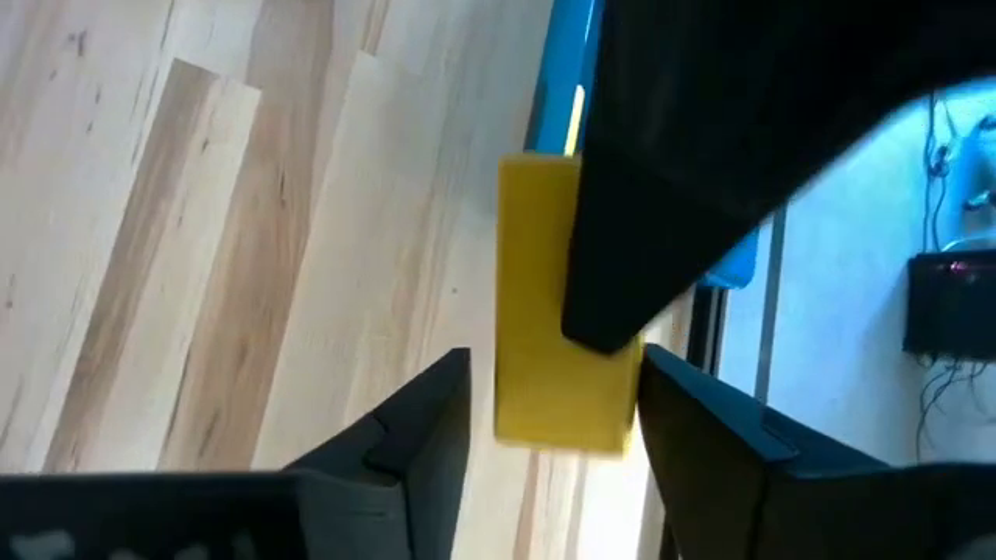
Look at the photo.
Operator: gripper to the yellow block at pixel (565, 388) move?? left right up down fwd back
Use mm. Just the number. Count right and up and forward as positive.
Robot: [+1, -1, -7]
